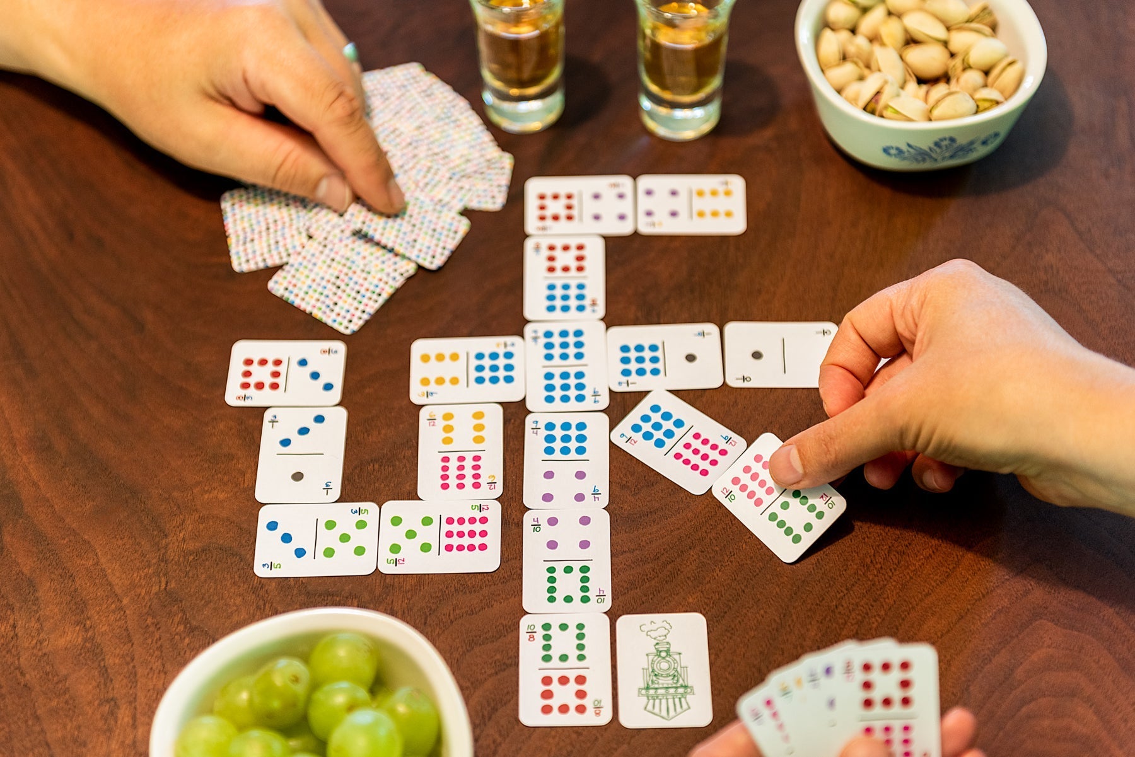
- between the domino card near <777, 503> and the green grape near <344, 660> which is further from camera
= domino card
- What depth would a depth sensor at the camera report for the card with red dot near <678, 442> in centimetres? Leave out the unit.
= 68.2
- From where this photo was taken, how far away is the card with yellow dot near <466, 370> in centimetres? Leave out the unit.
= 70.6
- Depth reading at the spot at <582, 596> in centimetres? Leave out the unit.
= 64.5
- Judge whether the spot at <906, 483> lies more than 40 cm away from the camera.
= Yep.
- How far apart are the green grape near <344, 660> and the card with yellow dot near <466, 370> in real space, point to point in centimetres? Leave out the unit.
= 20.1
- Given 200 cm, is the spot at <9, 6> nearer the camera than that?
= Yep.
